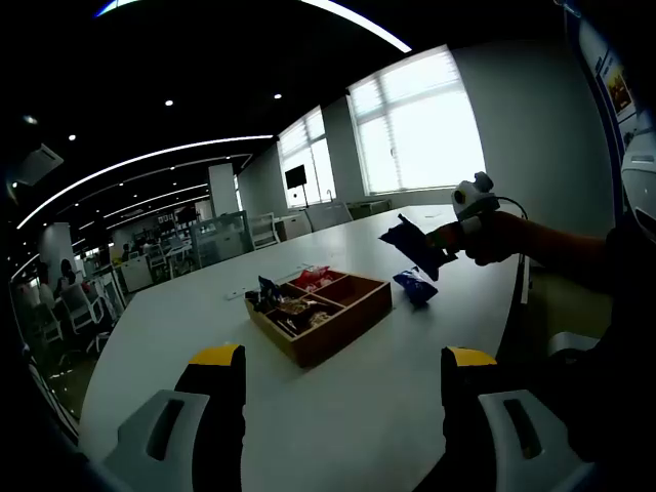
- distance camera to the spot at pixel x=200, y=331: 36.3 cm
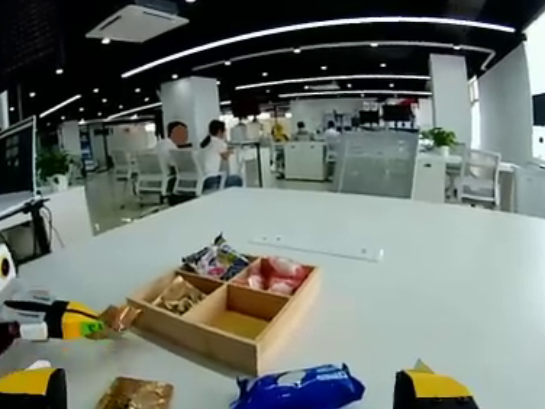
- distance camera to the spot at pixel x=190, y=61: 535.3 cm
